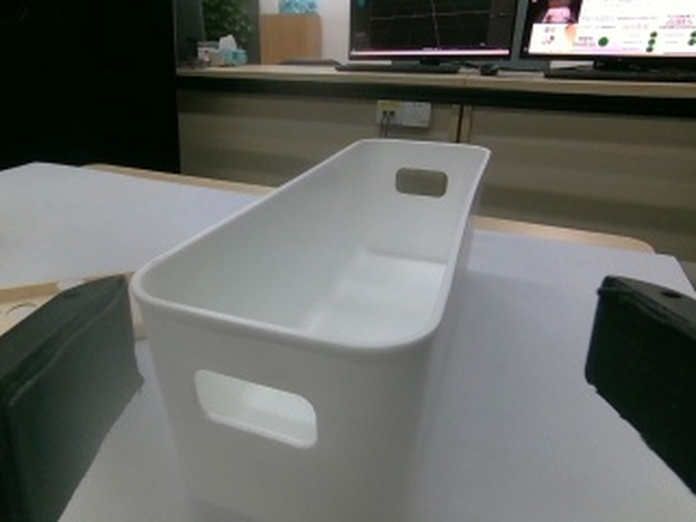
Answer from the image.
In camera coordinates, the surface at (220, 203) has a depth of 1.7 feet.
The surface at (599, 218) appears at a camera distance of 4.8 feet.
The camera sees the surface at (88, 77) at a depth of 4.7 feet.
